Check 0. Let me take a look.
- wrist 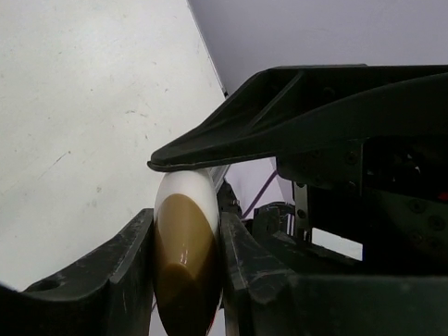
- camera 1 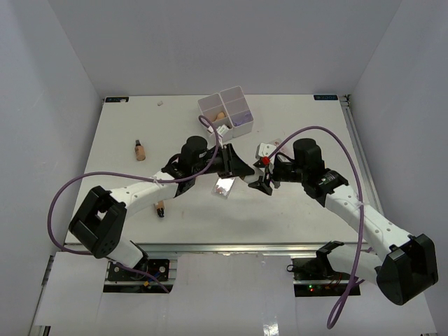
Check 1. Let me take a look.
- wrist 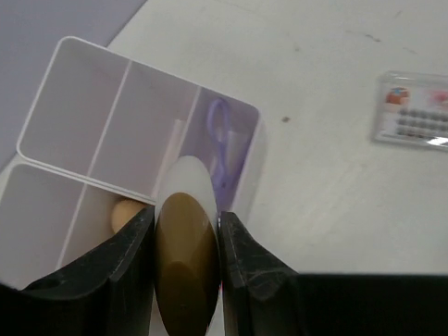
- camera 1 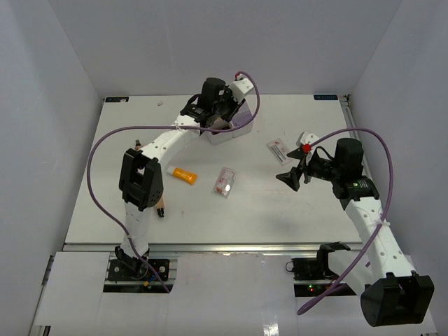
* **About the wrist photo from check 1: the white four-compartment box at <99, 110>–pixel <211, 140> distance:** 4.0in.
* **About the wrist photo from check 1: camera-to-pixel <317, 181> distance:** 13.0in.
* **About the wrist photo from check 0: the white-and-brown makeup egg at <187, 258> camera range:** 4.1in.
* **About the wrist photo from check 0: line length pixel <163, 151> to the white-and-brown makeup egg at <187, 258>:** 2.1in.
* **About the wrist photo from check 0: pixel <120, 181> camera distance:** 15.1in.
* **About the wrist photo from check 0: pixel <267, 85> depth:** 7.0in.
